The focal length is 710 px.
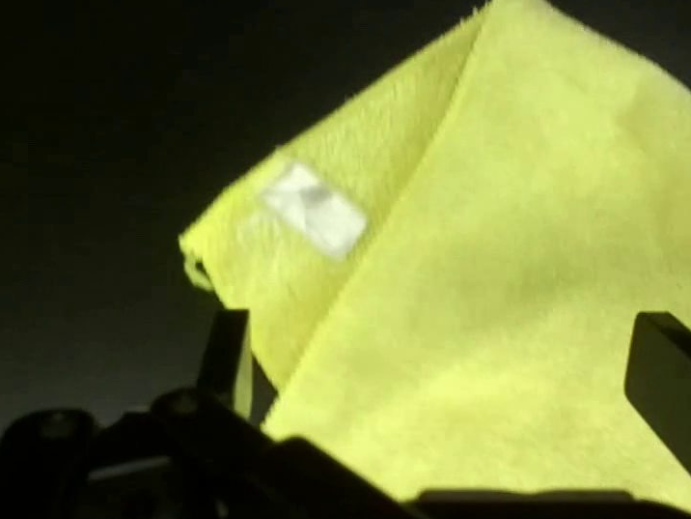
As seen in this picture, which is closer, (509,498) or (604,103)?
(509,498)

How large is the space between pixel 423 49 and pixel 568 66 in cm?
4.9

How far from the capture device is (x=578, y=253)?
22.5cm

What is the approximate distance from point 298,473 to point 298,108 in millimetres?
178

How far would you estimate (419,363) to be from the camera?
220mm

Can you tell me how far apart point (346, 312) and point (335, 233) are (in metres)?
0.025

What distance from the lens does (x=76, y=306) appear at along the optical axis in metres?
0.243

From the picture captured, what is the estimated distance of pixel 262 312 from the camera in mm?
225

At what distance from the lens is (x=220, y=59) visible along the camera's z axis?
0.255 metres

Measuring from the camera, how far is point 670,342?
14.7 centimetres

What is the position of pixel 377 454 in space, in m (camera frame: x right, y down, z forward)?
(0.010, 0.060, 0.222)

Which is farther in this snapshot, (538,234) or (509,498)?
(538,234)

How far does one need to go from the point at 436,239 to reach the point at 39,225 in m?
0.141

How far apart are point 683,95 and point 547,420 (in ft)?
0.357

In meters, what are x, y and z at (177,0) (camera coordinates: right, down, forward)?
(-0.063, -0.097, 0.260)

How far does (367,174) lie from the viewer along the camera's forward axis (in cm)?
22.6

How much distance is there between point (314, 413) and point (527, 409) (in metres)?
0.065

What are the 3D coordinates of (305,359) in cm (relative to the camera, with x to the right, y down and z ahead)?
(-1.3, 3.1, 22.2)

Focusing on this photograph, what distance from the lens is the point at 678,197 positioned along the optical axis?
0.226 metres

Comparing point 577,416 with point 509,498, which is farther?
point 577,416

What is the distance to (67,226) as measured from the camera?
0.813 ft
